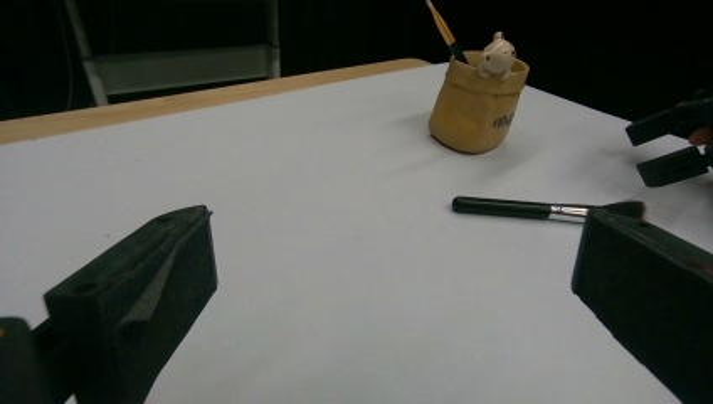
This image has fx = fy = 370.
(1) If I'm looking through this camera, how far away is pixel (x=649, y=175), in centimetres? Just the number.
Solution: 30.5
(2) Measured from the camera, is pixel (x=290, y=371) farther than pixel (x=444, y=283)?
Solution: No.
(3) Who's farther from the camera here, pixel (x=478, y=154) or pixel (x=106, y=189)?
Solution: pixel (x=478, y=154)
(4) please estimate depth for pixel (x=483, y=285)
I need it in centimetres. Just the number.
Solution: 22.1
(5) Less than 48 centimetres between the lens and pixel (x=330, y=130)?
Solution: Yes.
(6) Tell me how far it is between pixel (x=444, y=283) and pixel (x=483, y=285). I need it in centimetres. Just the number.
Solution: 2.4
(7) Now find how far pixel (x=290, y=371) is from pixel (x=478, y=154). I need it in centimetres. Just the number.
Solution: 27.3
